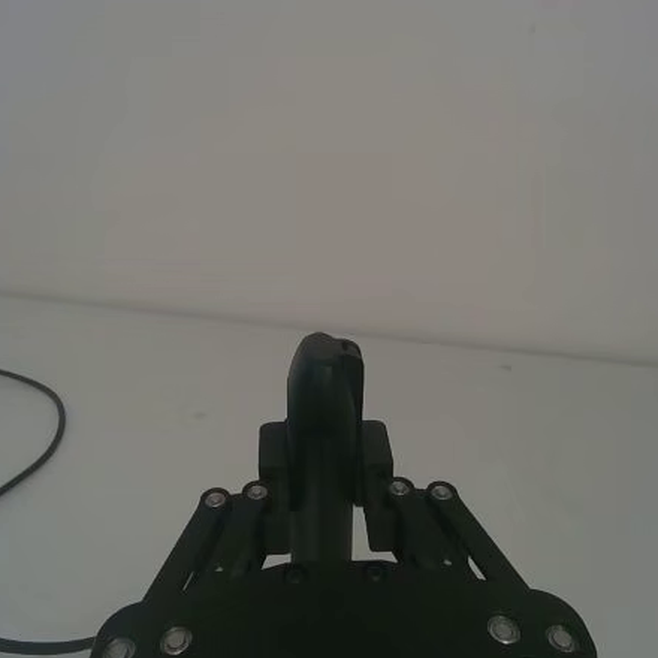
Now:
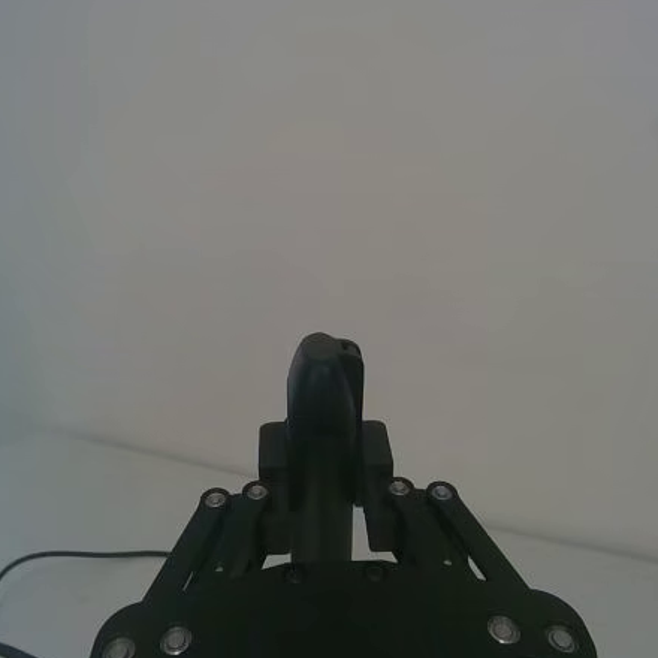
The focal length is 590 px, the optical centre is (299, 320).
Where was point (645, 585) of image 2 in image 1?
[448, 375]
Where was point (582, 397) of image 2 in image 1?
[407, 218]
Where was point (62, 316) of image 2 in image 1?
out of view
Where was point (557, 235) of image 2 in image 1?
[393, 53]
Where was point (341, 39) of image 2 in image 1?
out of view
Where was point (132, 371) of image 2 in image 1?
out of view
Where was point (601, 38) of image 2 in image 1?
out of view
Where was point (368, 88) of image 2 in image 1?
out of view
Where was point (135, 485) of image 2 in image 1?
out of view
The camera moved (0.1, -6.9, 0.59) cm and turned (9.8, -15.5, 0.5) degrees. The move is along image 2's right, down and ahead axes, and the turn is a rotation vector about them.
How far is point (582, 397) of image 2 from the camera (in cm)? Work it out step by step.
In image 1: (407, 218)
Lens distortion: small
With the camera's turn undone = (407, 218) rotated by (-9.8, 15.5, -0.5) degrees = (582, 314)
Parallax in y = 314 − 397 = -83 px
Pixels from centre = 314 − 320 = -6 px
Depth = (focal length × move down − pixels from centre × move ahead) / parallax = (590 × (-6.9) − (-6) × 0.59) / (-83) = (-4071 − (-3.54)) / (-83) = -4067.46 / (-83) = 49.0 cm
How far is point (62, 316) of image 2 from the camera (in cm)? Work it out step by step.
In image 1: out of view, so can't triangulate
Depth ≈ 69.0 cm
